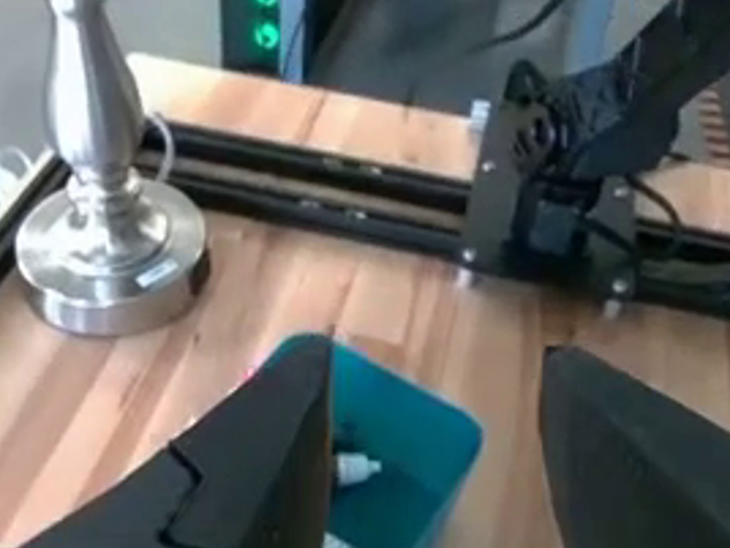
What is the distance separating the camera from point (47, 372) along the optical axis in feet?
1.869

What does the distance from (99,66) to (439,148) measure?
13.59 inches

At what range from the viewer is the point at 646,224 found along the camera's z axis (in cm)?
69.0

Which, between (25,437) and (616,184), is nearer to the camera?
(25,437)

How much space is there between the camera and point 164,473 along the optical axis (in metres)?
0.072

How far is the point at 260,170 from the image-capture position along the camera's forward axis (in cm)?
71.4

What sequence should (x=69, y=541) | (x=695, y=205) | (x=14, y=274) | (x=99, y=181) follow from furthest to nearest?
(x=695, y=205) → (x=14, y=274) → (x=99, y=181) → (x=69, y=541)

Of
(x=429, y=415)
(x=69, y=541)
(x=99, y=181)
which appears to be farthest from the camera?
(x=99, y=181)

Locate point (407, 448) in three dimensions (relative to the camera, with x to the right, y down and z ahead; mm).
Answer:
(25, 101, 517)

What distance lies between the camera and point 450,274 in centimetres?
65.8

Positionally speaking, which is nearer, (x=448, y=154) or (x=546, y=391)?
(x=546, y=391)

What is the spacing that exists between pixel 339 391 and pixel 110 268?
0.179 m

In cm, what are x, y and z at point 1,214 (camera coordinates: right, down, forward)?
(-26.3, -4.4, 63.9)

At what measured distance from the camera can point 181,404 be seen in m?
0.562

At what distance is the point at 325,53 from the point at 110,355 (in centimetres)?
186.2

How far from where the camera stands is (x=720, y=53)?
44.3 cm

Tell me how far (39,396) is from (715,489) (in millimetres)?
543

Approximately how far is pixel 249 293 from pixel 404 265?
11.7cm

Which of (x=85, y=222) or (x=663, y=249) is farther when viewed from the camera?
(x=663, y=249)

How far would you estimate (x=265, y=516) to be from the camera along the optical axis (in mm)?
65

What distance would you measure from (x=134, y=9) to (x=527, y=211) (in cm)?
211.6

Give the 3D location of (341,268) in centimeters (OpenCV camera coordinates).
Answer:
(-1.7, -0.5, 65.7)

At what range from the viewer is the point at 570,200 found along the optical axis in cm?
61.0
